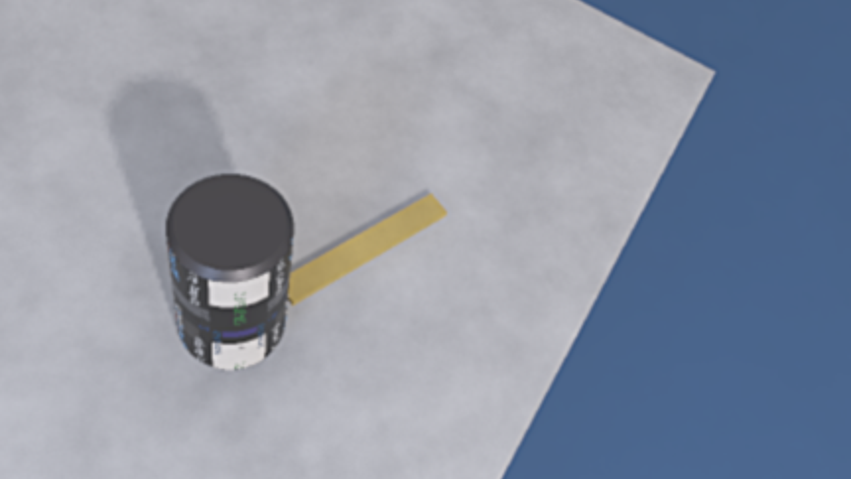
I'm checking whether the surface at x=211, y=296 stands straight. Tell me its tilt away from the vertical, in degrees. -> approximately 0°
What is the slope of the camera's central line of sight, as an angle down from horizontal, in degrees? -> approximately 58°
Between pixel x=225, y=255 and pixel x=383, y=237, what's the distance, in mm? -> approximately 172 millimetres
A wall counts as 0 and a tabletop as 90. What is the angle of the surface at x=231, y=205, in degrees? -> approximately 90°
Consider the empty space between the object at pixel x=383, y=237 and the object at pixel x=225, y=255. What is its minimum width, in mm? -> approximately 4 millimetres
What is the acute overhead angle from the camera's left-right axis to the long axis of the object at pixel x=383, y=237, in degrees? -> approximately 38°
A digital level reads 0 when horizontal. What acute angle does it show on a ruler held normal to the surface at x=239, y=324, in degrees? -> approximately 0°
